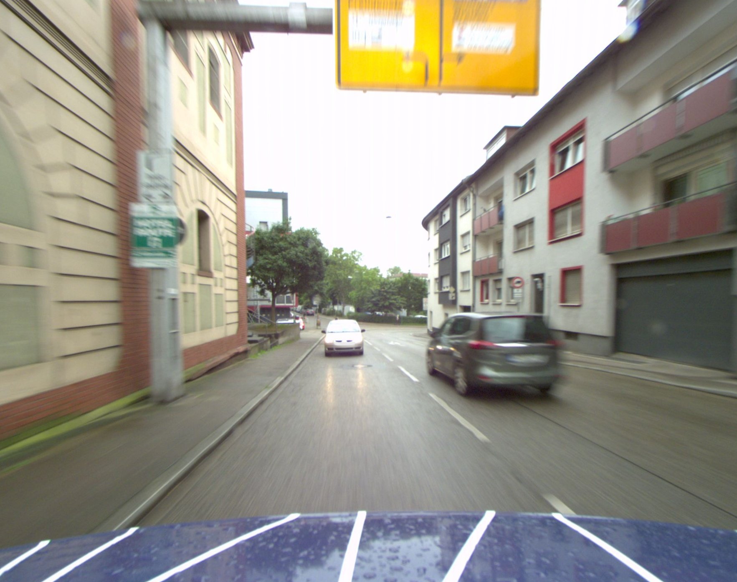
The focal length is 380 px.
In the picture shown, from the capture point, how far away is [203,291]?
9.88 meters

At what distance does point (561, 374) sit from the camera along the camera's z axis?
568cm

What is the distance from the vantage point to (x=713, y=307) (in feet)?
32.6

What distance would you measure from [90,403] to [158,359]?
1.16m

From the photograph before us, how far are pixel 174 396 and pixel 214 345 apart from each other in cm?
405

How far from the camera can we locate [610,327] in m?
13.3

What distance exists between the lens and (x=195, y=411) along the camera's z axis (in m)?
6.47

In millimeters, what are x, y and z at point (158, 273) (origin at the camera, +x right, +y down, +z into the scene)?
(-3488, -274, 6267)

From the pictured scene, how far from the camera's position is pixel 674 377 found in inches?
401

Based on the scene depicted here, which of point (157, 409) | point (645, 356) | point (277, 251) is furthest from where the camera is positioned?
point (277, 251)

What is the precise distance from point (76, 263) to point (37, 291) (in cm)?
81

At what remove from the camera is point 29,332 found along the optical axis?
4.43 m

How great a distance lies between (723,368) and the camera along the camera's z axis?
9.56 metres

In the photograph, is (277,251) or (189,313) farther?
(277,251)

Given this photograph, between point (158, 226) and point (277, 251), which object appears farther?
point (277, 251)

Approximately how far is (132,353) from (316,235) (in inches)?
796

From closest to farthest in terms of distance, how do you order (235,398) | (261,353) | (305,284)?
1. (235,398)
2. (261,353)
3. (305,284)

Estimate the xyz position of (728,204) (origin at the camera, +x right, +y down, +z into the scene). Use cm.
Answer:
(828, -196, 913)

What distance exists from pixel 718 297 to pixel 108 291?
1356 centimetres

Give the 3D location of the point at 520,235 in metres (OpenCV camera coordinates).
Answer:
(7.96, -2.81, 20.45)

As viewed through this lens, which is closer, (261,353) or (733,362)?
(733,362)

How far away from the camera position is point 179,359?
8167mm

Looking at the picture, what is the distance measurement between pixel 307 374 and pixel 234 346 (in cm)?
273
